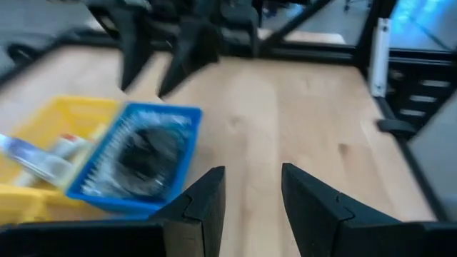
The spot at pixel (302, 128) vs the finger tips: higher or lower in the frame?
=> Higher
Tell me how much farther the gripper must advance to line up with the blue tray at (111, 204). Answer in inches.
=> 3.4 in
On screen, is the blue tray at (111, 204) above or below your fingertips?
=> Below
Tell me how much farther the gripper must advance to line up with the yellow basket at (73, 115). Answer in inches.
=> 9.5 in
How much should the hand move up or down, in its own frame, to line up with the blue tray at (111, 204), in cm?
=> Down: 8.8 cm
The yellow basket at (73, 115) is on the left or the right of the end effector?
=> Left
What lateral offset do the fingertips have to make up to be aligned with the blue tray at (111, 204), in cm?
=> Left: 12.6 cm
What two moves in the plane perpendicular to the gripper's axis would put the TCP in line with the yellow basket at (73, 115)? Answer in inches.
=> Left: 9.9 in, down: 1.7 in
